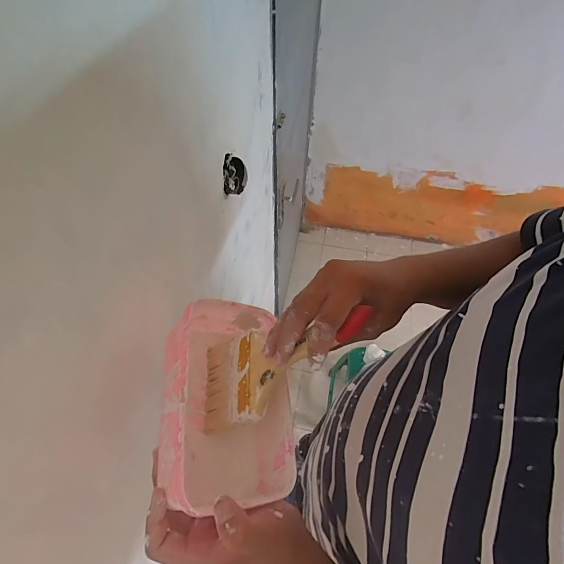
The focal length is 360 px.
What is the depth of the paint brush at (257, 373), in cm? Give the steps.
Edges: (205, 384), (372, 314)
Actual size parallel to the image plane: about 17.1 cm
Size in pixels = sqrt((372 - 205)^2 + (384 - 314)^2) = 181 px
Depth = focal length * actual size / size in pixels = 360 * 17.1 / 181 = 34.0 cm
